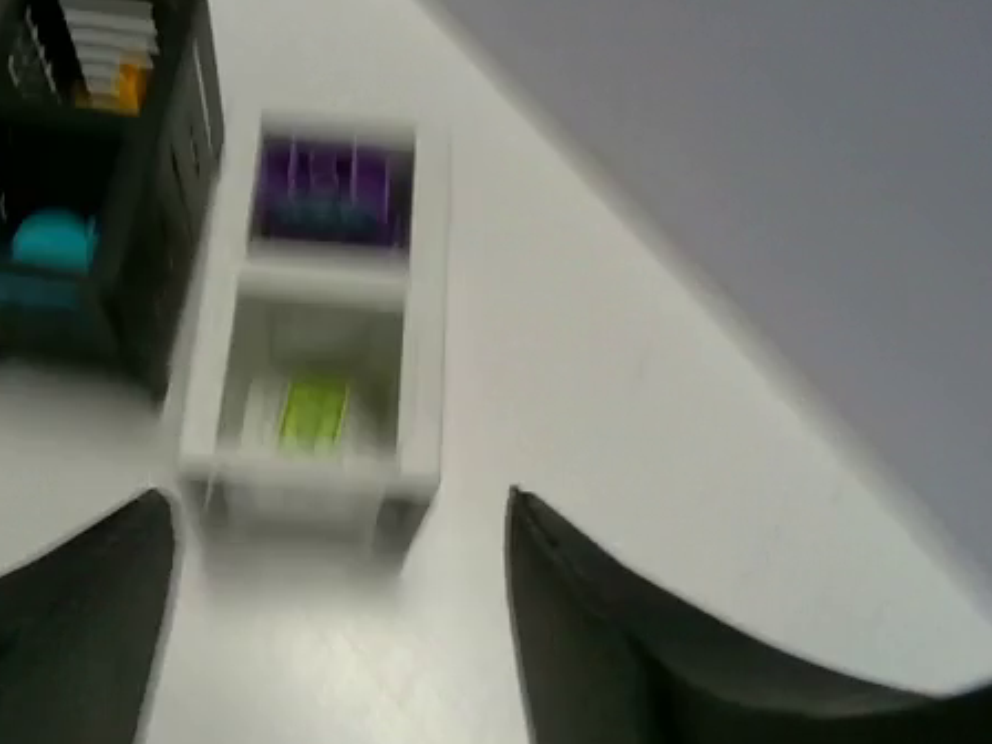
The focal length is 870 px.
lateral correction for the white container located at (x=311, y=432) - Left 2.9 centimetres.
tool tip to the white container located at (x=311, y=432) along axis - 19.6 centimetres.
